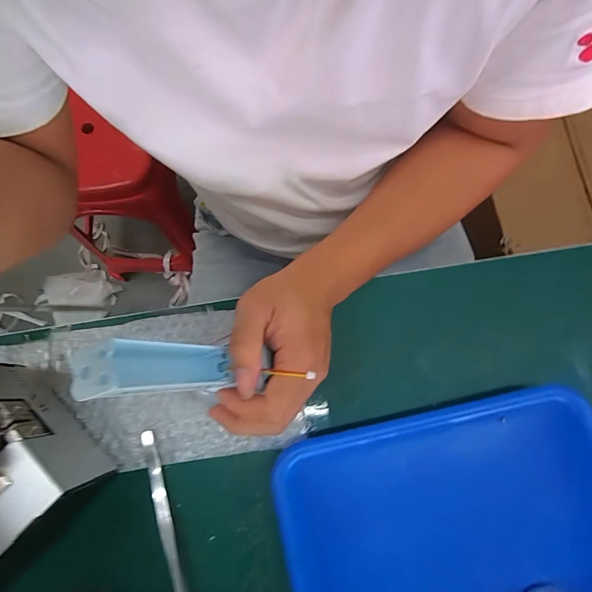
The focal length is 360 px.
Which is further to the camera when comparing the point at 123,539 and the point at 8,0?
the point at 123,539

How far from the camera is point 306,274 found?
0.910 ft

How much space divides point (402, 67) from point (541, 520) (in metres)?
0.36

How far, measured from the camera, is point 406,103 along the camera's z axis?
0.25 meters

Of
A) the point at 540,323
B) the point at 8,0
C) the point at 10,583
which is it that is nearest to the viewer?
the point at 8,0

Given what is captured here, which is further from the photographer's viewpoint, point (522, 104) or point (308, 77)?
point (522, 104)

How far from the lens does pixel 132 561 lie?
0.28m

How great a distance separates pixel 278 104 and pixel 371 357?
0.684 ft

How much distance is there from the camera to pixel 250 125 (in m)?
0.27

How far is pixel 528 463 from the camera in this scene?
12.16 inches

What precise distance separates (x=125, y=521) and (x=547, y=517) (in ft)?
1.14

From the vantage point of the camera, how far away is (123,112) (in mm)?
244

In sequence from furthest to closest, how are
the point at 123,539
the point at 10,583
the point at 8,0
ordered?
1. the point at 123,539
2. the point at 10,583
3. the point at 8,0

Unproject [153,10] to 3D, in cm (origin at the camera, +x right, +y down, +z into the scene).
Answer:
(-7.6, -15.2, 19.7)

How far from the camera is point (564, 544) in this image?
10.92 inches

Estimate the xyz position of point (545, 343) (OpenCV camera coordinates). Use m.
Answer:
(0.219, 0.042, 0.321)

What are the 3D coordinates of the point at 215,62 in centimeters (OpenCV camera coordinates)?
(-4.9, -14.1, 22.3)

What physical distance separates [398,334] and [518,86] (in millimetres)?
193

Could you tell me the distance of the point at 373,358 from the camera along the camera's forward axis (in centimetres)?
31.1

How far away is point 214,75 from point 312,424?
0.26 metres

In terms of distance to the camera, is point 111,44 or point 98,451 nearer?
point 111,44

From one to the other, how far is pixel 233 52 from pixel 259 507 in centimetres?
32.3

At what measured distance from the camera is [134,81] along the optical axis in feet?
0.74
